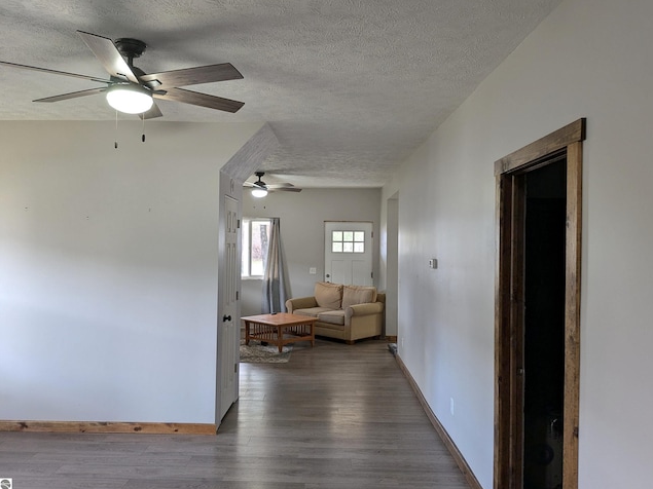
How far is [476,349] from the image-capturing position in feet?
8.82

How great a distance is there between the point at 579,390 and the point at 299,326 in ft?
18.9

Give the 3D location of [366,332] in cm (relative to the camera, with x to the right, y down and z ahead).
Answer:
(65, 143, 702)

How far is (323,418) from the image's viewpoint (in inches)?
153

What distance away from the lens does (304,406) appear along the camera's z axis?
4.19 metres

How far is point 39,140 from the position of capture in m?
3.62

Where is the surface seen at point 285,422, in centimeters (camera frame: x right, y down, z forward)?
(-36, 157, 379)

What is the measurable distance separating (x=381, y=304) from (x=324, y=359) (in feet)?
5.35

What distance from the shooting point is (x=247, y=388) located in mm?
4708

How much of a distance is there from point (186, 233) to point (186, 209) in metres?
0.21

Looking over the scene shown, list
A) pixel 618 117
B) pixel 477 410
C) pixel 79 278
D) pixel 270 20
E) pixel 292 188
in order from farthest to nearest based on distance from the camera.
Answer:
1. pixel 292 188
2. pixel 79 278
3. pixel 477 410
4. pixel 270 20
5. pixel 618 117

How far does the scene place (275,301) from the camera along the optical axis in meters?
7.92

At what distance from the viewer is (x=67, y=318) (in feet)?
11.7

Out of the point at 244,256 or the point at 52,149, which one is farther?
the point at 244,256

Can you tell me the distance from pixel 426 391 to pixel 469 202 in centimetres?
206

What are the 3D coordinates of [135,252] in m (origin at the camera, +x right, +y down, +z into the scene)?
(-1.60, 0.06, 3.60)

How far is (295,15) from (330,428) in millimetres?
3117

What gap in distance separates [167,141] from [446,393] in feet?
10.0

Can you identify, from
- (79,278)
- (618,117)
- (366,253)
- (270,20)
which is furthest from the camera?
(366,253)

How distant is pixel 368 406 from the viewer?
419cm

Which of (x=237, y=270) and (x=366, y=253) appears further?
(x=366, y=253)

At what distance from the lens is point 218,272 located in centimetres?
358

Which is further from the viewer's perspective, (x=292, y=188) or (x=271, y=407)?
(x=292, y=188)
